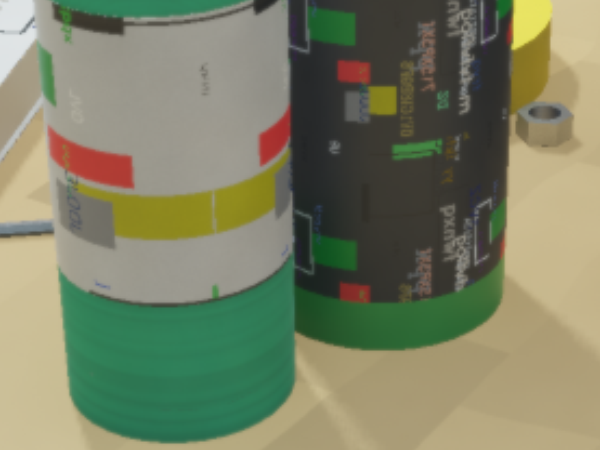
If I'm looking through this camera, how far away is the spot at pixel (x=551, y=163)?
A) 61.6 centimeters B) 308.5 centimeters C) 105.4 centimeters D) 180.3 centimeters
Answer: A)
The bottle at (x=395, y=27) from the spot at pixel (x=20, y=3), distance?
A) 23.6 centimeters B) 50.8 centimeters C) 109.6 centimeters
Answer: A)
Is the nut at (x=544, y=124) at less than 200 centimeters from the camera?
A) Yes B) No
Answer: A)
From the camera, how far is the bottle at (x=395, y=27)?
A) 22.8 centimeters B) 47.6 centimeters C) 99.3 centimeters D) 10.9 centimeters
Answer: B)
